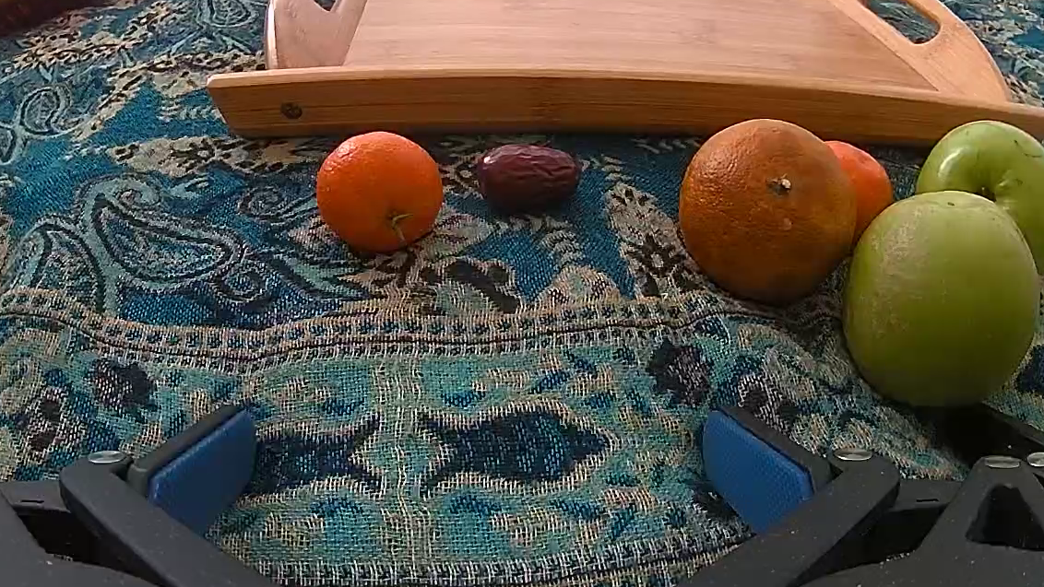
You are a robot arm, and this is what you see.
Using a camera-centered coordinate system with x right, y down, z forward, where is the dark date, in cm?
[1.3, -2.3, 20.7]
